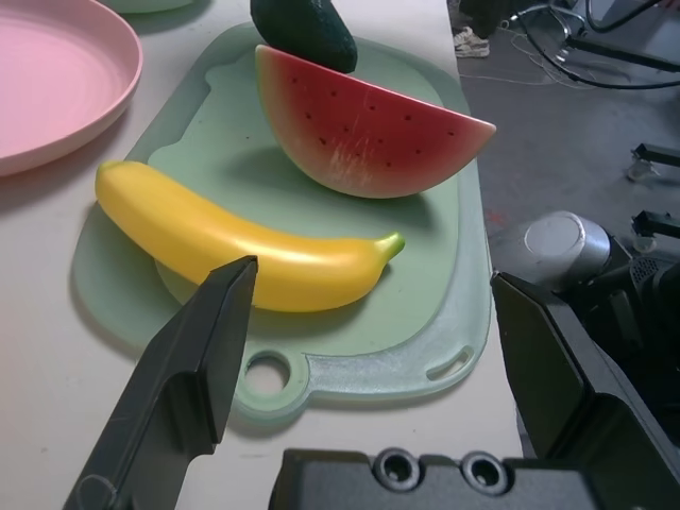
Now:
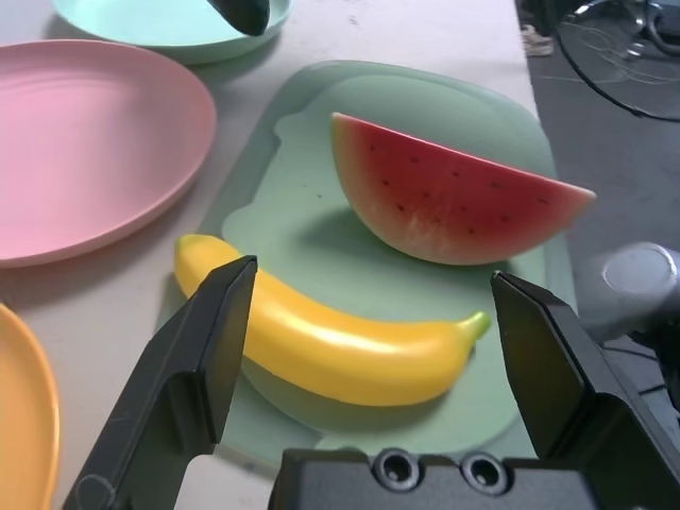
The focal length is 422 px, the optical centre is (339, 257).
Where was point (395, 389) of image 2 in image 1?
[312, 292]
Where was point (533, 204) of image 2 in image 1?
[443, 136]
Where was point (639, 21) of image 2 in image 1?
[565, 30]
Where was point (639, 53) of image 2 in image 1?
[564, 59]
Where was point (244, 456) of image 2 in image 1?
hidden
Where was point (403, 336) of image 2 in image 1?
[320, 247]
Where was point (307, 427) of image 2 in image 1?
hidden
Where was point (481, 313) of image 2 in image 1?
[397, 235]
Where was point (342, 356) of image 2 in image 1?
[261, 260]
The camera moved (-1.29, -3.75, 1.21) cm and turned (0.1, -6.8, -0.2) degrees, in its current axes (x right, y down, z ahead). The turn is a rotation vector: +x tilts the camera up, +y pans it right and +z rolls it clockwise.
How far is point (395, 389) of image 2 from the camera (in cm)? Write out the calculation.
Same point in image 1: (312, 292)
Lens distortion: small
With the camera's turn undone = (312, 292) rotated by (-0.1, 6.8, 0.2) degrees = (362, 293)
Parallax in y = 293 - 389 = -96 px
Pixels from centre = 293 - 257 = 36 px
Depth = (focal length × move down - pixels from centre × move ahead) / parallax = (422 × (-3.75) - 36 × 1.21) / (-96) = (-1582.5 - 43.56) / (-96) = -1626.06 / (-96) = 16.9 cm
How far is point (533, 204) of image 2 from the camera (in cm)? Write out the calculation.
Same point in image 1: (443, 136)
Lens distortion: small
With the camera's turn undone = (443, 136) rotated by (-0.1, 6.8, 0.2) degrees = (498, 133)
Parallax in y = 133 - 204 = -71 px
Pixels from centre = 133 - 257 = -124 px
Depth = (focal length × move down - pixels from centre × move ahead) / parallax = (422 × (-3.75) - (-124) × 1.21) / (-71) = (-1582.5 - (-150.04)) / (-71) = -1432.46 / (-71) = 20.2 cm
